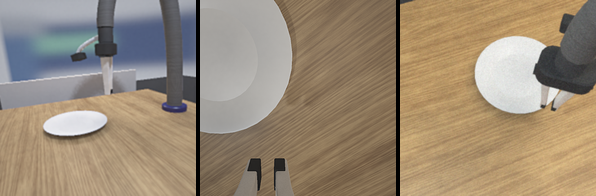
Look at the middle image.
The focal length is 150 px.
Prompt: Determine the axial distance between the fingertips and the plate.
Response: That'd be 0.089m.

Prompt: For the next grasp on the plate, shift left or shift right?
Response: I'm going with left.

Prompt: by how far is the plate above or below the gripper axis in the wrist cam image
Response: 0.092m up in the tool frame.

